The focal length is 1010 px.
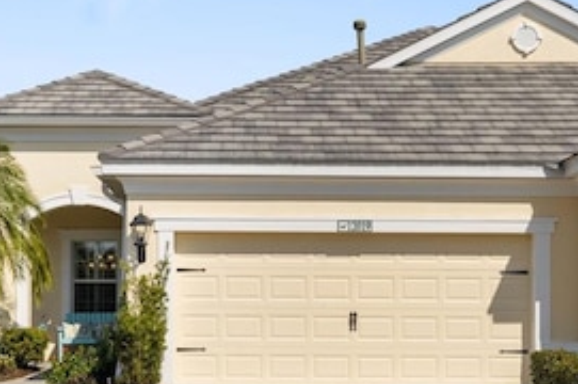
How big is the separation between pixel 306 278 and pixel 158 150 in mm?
3194

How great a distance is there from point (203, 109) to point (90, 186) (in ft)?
9.85

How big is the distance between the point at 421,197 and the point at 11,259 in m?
8.65

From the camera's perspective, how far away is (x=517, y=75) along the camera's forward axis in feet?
65.9

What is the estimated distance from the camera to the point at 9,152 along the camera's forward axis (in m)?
22.3

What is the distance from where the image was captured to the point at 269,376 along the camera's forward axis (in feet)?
54.2

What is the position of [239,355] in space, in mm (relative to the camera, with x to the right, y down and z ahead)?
(-811, 2699, 16584)

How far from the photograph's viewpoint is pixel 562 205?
1667cm

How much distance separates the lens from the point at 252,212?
54.7 ft

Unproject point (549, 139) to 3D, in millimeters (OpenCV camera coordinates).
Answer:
(4496, -903, 17333)

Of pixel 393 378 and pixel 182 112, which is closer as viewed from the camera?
pixel 393 378

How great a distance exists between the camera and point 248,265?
660 inches

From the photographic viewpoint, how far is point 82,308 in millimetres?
23009

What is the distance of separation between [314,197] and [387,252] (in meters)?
1.52

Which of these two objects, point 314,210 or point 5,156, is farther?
point 5,156

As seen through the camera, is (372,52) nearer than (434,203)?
No

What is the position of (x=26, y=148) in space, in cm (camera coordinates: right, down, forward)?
(-577, -93, 2279)

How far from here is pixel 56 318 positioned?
22627 mm

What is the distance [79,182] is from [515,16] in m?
9.98

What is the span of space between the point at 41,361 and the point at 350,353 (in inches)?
308

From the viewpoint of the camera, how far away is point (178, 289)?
16698 millimetres
